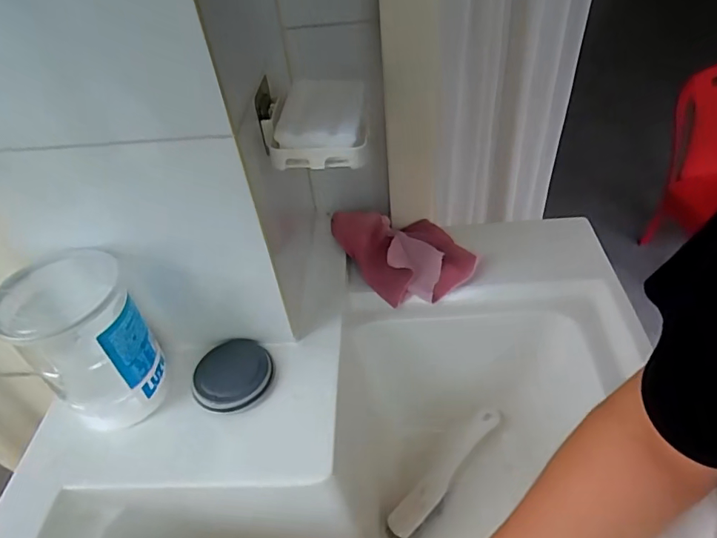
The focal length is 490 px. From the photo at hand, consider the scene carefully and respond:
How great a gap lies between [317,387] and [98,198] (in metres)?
0.265

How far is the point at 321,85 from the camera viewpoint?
0.468 meters

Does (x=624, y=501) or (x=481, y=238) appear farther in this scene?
(x=481, y=238)

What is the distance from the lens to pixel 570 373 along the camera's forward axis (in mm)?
579

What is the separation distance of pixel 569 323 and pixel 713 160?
1.620 metres

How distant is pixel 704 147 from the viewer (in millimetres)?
1712

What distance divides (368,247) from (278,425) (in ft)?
0.834

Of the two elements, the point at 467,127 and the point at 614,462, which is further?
the point at 467,127

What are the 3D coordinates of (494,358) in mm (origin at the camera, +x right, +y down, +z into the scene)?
(167, 110, 599)

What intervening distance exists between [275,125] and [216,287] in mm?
174

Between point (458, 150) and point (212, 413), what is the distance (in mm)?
907

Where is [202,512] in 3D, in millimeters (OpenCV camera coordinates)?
(-147, 230, 459)

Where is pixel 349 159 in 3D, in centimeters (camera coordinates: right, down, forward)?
(-0.8, -9.0, 40.3)

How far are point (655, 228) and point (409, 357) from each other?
67.35 inches

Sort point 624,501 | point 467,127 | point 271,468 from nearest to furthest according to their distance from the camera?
point 624,501, point 271,468, point 467,127

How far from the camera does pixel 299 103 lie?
1.466 ft

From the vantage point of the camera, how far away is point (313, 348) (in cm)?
52.2

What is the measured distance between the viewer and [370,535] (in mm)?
591

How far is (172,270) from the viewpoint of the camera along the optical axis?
18.45 inches

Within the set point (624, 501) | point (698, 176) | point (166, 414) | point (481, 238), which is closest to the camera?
point (624, 501)

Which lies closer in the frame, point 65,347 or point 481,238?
point 65,347

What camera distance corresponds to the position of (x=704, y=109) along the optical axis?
1616mm

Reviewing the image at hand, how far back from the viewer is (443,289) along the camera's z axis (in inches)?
23.57
